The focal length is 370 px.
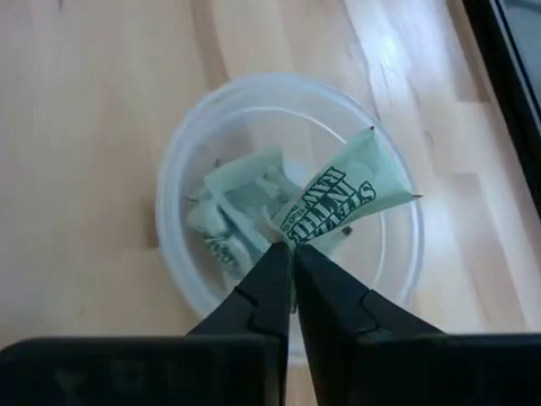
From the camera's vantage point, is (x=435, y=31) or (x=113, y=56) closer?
(x=113, y=56)

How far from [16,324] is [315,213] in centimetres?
11.4

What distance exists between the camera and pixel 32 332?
0.430 feet

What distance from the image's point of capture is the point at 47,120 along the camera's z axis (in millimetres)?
152

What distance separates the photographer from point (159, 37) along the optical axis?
0.184 meters

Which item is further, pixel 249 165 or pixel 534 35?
pixel 534 35

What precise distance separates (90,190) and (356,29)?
0.197 metres

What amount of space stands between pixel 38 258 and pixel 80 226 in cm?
1.9

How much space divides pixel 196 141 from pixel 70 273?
73 mm

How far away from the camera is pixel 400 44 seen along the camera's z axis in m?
0.261

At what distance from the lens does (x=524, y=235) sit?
10.23 inches

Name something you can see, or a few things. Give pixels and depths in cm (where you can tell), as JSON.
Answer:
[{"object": "packet", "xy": [303, 229], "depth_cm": 11.2}, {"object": "clear cup", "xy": [177, 169]}]

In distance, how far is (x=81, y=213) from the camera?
148 mm

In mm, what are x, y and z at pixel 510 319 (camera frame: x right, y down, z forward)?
(150, 73, 231)

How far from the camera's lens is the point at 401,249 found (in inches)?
6.71

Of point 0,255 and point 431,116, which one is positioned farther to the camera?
point 431,116

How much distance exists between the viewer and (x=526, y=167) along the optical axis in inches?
10.98

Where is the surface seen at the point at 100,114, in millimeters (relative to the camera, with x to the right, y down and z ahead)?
(-76, -40, 162)
